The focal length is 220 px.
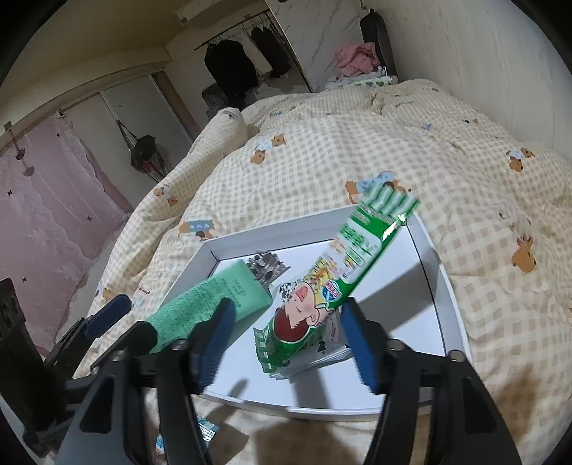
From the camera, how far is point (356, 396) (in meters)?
0.11

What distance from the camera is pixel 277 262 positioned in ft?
0.83

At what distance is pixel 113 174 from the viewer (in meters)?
1.30

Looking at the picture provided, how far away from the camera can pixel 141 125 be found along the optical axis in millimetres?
1550

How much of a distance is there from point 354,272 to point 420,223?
0.300ft

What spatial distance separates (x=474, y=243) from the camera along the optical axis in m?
0.13

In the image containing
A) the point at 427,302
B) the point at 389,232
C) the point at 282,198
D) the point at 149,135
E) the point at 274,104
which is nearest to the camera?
the point at 389,232

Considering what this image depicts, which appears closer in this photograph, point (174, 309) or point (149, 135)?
point (174, 309)

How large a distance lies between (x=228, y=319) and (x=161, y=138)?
241.8 centimetres

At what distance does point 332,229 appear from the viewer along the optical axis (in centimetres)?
24.0

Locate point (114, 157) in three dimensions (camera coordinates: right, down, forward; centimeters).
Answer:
(-145.2, -73.3, 131.4)

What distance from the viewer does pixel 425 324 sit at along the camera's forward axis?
12.4 centimetres

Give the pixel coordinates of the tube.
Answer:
(215,297)

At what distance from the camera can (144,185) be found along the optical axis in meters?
1.60

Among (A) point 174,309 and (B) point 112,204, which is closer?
(A) point 174,309

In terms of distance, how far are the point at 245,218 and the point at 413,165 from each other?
26.0 cm

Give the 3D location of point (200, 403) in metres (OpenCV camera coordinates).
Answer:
(-0.070, 0.125, 0.131)

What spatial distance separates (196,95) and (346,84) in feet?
6.84

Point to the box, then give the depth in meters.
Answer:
[429, 286], 0.145 meters
